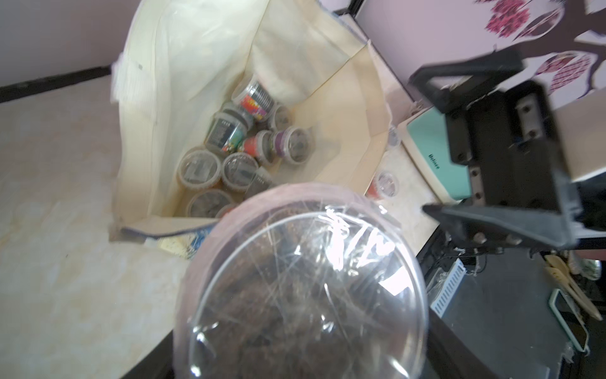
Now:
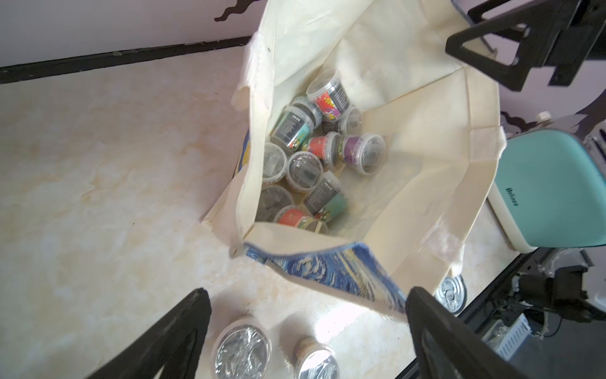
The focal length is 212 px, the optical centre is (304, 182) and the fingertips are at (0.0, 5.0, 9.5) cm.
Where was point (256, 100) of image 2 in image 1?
[128, 111]
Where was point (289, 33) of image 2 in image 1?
[187, 46]
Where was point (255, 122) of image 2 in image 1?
[128, 130]
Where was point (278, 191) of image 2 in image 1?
[216, 194]
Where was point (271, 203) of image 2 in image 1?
[210, 207]
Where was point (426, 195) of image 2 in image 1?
[339, 173]
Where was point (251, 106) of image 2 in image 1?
[121, 117]
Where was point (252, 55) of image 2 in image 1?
[116, 73]
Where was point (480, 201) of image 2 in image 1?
[373, 169]
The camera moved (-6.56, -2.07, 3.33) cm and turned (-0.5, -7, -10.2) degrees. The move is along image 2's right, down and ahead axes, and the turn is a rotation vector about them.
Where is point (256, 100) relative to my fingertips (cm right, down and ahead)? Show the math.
In image 1: (128, 111)
Lens distortion: small
Corrected for the turn = (128, 111) rotated by (0.5, 7, 10.2) degrees = (181, 89)
Disparity in x = 181 − 256 = -75 px
Pixels from centre = 181 − 304 = -123 px
Depth = (focal length × move right − pixels from centre × move ahead) ÷ disparity = (212 × (-6.56) − (-123) × 3.33) ÷ (-75) = (-1390.72 − (-409.59)) ÷ (-75) = -981.13 ÷ (-75) = 13.1 cm
Right of the camera ≈ -3.0 cm
Down from the camera ≈ -4.7 cm
Offset = (right, down, depth) − fingertips = (-3.0, -4.7, 13.1) − (0.0, 5.0, 9.5) = (-3.0, -9.7, 3.6) cm
Between the fingers? no
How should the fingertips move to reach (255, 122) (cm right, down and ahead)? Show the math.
In image 1: (128, 130)
Lens distortion: small
Corrected for the turn = (128, 130) rotated by (0.5, 7, 10.2) degrees = (178, 107)
Disparity in x = 178 − 255 = -77 px
Pixels from centre = 178 − 304 = -126 px
Depth = (focal length × move right − pixels from centre × move ahead) ÷ disparity = (212 × (-6.56) − (-126) × 3.33) ÷ (-77) = (-1390.72 − (-419.58)) ÷ (-77) = -971.14 ÷ (-77) = 12.6 cm
Right of the camera ≈ -2.9 cm
Down from the camera ≈ -3.3 cm
Offset = (right, down, depth) − fingertips = (-2.9, -3.3, 12.6) − (0.0, 5.0, 9.5) = (-2.9, -8.3, 3.1) cm
Between the fingers? no
